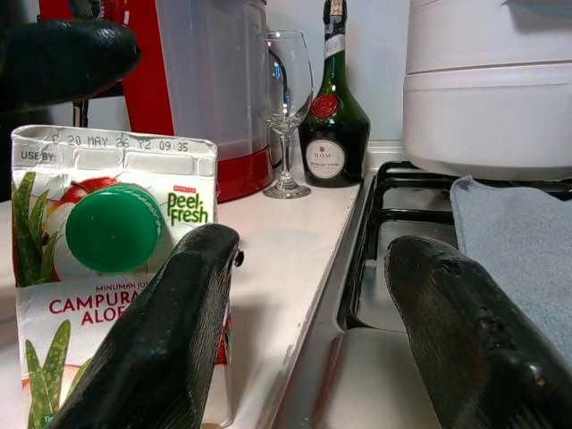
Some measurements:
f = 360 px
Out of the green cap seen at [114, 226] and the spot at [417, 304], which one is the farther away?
The green cap seen at [114, 226].
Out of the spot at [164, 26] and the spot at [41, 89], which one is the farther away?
The spot at [164, 26].
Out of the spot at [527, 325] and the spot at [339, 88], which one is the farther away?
The spot at [339, 88].
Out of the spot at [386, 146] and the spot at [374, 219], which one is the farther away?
The spot at [386, 146].
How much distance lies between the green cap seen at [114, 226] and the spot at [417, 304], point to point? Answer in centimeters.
9.3cm.
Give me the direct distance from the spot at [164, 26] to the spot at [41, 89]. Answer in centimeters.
29.3cm.
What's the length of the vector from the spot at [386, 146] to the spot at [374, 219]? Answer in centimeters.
28.0cm.
